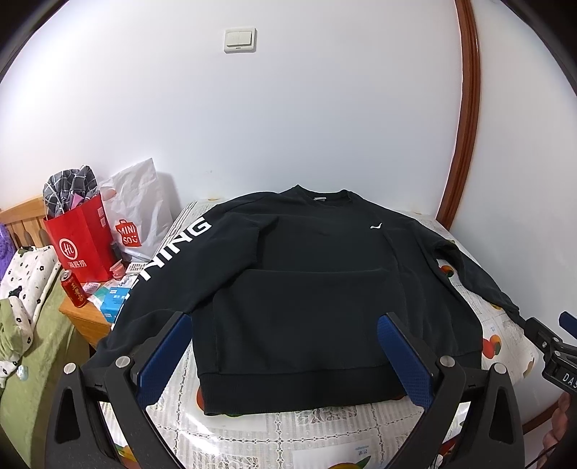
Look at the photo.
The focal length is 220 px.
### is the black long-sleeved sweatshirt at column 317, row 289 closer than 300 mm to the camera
No

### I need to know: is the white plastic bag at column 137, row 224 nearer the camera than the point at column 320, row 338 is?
No

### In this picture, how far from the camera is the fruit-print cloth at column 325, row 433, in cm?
19 cm.

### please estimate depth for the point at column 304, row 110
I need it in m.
Approximately 0.55 m.

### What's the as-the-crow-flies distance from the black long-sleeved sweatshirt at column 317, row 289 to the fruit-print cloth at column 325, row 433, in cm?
Estimated: 23 cm.

